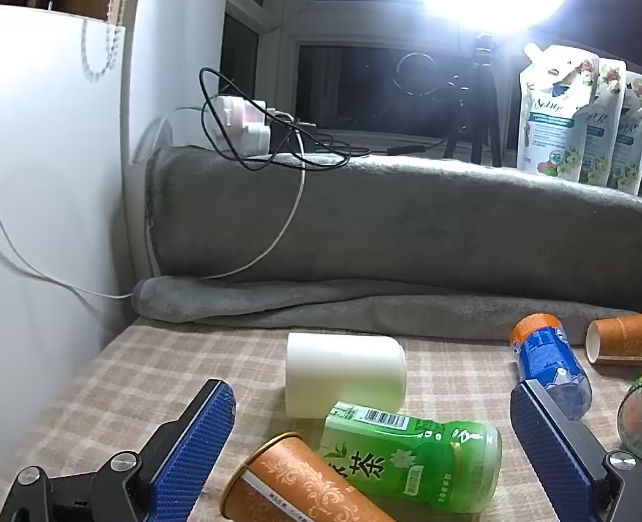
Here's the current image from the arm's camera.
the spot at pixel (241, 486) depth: 0.174 metres.
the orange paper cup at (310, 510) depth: 0.163 metres.
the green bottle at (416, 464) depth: 0.204 metres.
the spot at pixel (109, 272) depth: 0.473 metres.
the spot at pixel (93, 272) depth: 0.437 metres.
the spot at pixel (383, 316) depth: 0.437 metres.
